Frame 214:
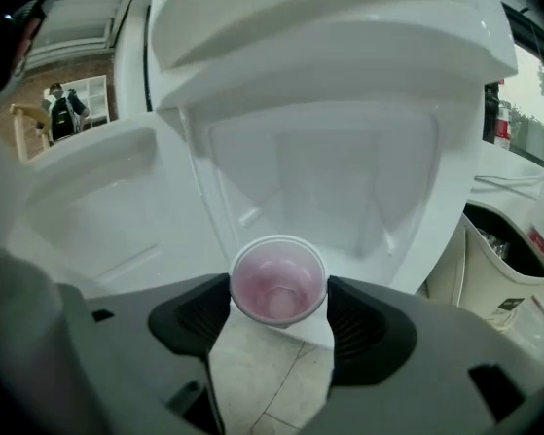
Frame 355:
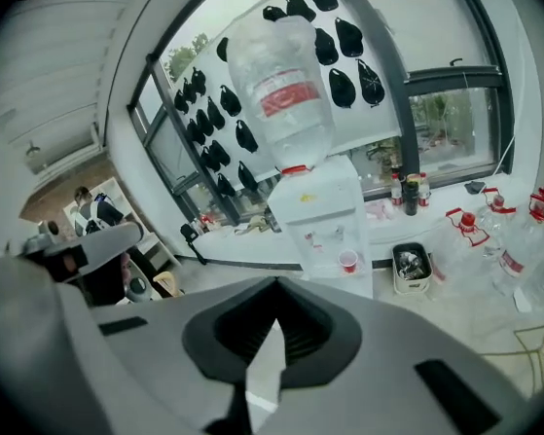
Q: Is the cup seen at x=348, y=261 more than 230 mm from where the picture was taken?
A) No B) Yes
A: B)
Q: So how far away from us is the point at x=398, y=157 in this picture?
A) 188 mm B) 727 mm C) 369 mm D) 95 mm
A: B)
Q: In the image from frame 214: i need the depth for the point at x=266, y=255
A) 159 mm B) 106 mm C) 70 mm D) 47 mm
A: B)
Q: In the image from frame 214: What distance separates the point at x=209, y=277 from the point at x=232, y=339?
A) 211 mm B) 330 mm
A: B)
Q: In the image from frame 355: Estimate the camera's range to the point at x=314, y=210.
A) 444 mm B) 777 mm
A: A)
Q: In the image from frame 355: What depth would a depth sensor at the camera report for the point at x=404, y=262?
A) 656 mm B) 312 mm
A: A)
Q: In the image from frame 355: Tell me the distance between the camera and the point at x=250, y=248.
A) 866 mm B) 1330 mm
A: B)
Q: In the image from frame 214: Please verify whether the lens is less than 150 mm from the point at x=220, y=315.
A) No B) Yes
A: B)
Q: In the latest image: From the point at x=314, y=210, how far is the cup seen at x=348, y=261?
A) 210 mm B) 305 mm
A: B)
